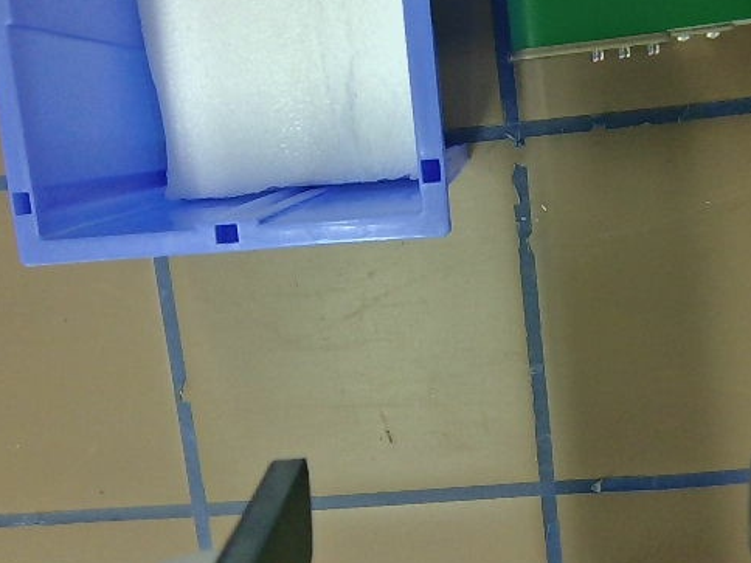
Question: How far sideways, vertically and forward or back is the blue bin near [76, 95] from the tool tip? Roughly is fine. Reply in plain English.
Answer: Approximately 21 cm to the left, 9 cm up and 21 cm forward.

